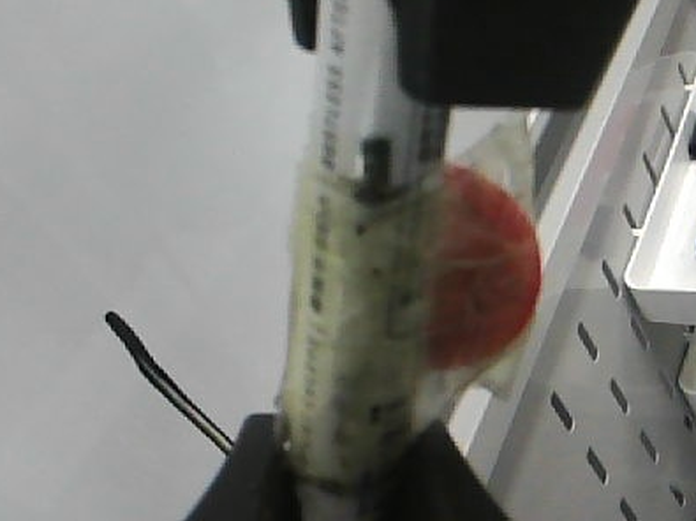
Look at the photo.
Operator: what is distance of pixel x=157, y=300 to the camera
Robot: 8.9 in.
Operator: what is distance of pixel x=147, y=129 to the camera
Robot: 8.9 in.
Operator: what is distance of pixel x=541, y=32 to the camera
Robot: 3.2 in.
Operator: what is distance of pixel x=392, y=206 to the camera
Robot: 3.5 in.
Operator: what is distance of pixel x=67, y=125 to the camera
Robot: 8.2 in.
Operator: what is distance of pixel x=78, y=243 to the camera
Robot: 8.3 in.
Operator: Give me the range from the camera to pixel x=64, y=139.
Robot: 8.2 in.
